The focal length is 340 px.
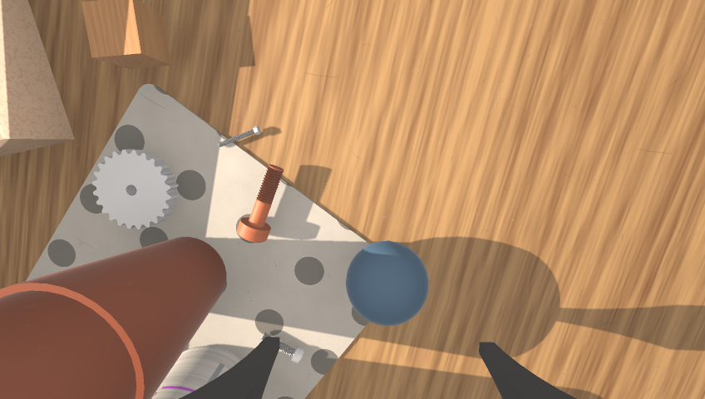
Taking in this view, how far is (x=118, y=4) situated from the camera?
174 mm

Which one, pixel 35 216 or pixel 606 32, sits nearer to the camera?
pixel 606 32

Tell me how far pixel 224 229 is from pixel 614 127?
0.810ft

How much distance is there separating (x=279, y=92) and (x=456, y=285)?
0.544 feet

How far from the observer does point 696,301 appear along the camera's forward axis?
21.2 cm

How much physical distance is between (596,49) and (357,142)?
0.145 meters

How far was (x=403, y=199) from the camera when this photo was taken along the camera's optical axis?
21.1cm

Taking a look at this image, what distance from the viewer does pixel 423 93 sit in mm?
200

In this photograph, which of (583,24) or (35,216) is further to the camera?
(35,216)

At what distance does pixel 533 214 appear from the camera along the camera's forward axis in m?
0.208

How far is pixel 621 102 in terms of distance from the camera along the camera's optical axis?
0.640ft

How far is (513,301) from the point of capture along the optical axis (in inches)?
8.60

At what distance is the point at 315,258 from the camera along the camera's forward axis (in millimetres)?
219

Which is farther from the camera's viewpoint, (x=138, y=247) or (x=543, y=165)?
(x=138, y=247)

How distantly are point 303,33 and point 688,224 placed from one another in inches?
10.23

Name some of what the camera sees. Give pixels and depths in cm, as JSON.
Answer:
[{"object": "cup", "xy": [85, 345], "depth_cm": 17.2}, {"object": "ball", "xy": [387, 283], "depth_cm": 17.1}, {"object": "bolt", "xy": [289, 350], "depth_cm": 22.3}, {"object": "gear", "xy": [130, 199], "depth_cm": 20.9}]

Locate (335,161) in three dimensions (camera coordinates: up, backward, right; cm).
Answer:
(2.4, -20.9, -1.1)

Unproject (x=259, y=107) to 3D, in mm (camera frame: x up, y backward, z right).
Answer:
(56, -206, -57)
